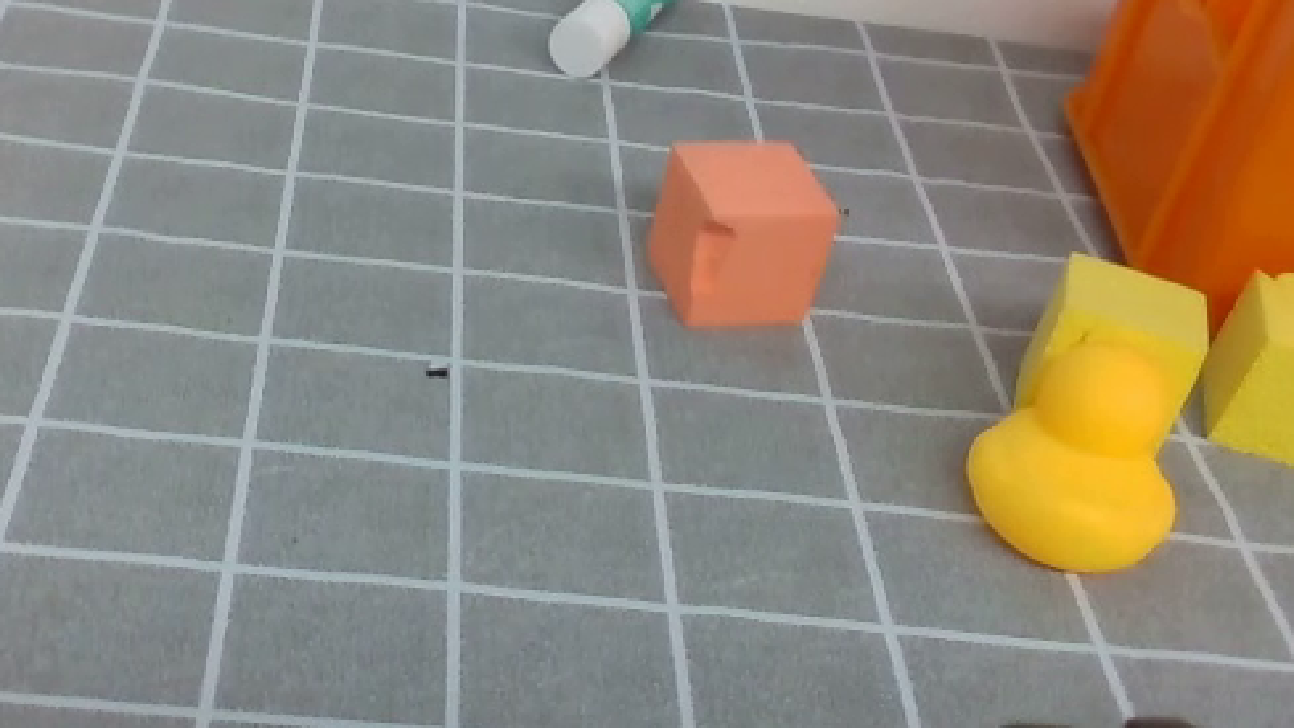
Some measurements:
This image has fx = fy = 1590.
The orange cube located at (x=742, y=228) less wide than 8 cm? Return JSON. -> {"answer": true}
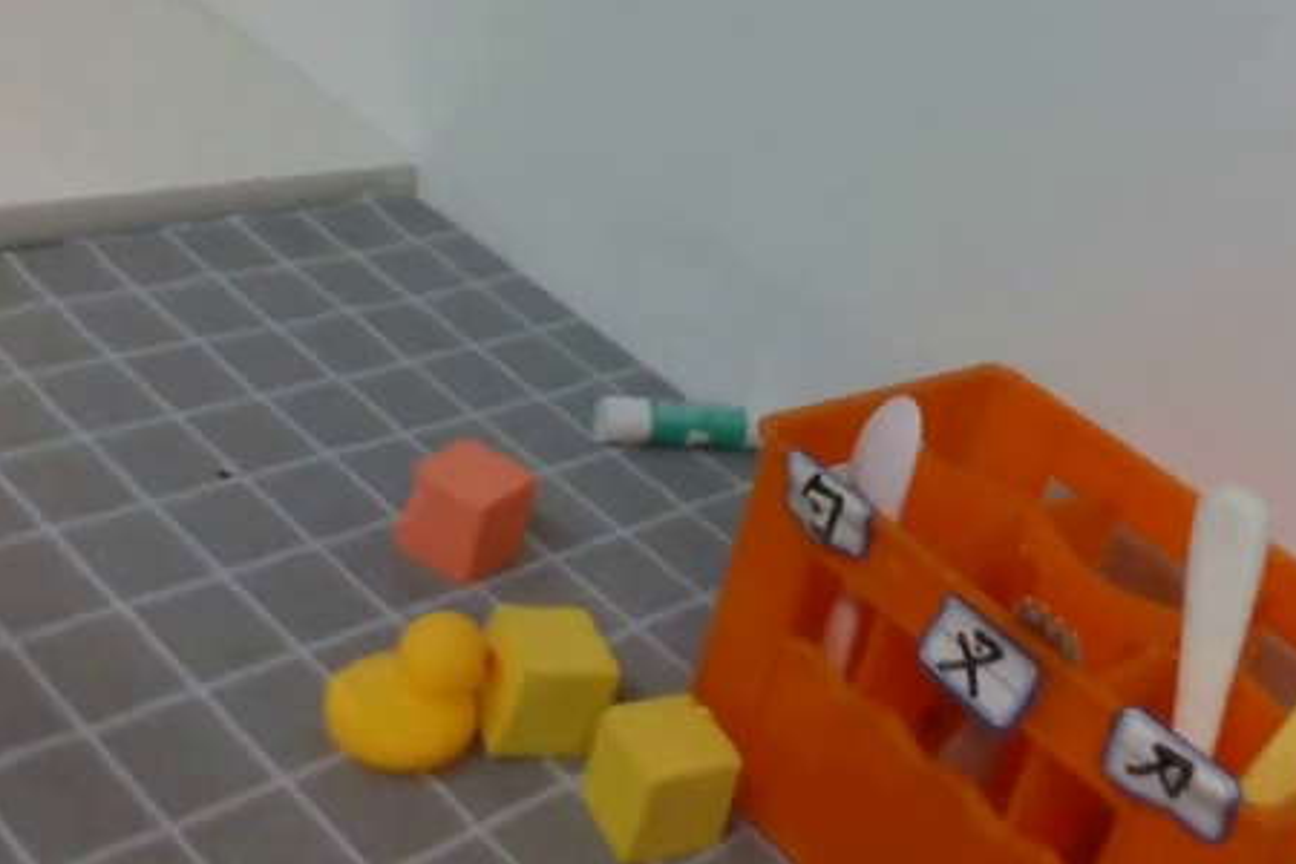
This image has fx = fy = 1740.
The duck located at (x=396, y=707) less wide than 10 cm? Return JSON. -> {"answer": true}
